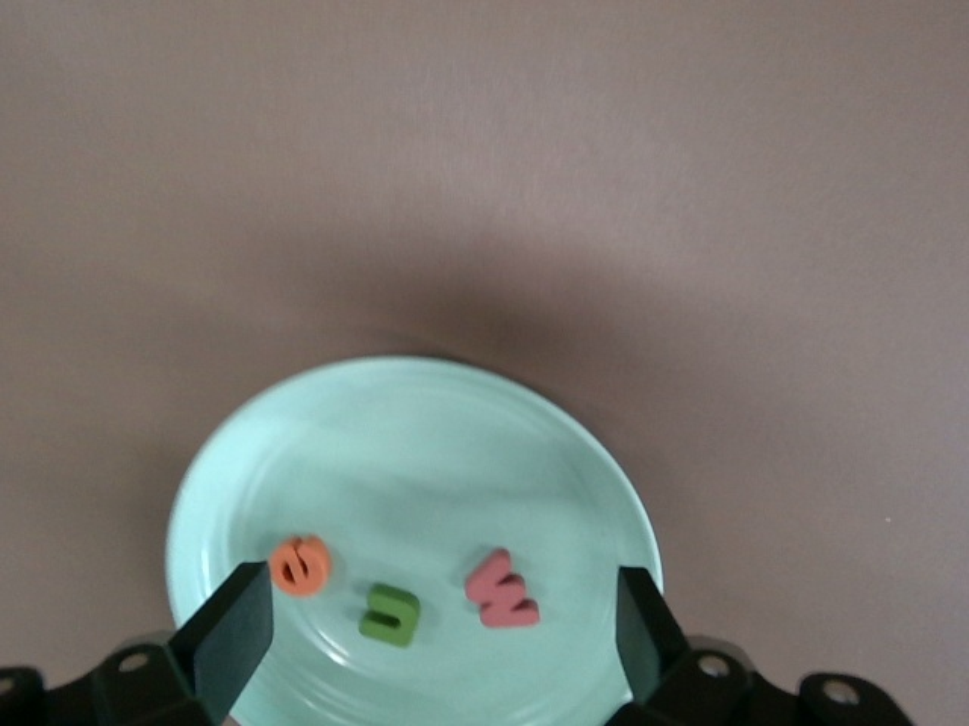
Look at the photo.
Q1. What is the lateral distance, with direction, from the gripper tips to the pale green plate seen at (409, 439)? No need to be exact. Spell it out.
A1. left by two centimetres

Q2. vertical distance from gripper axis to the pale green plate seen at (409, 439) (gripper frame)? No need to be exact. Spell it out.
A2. up by two centimetres

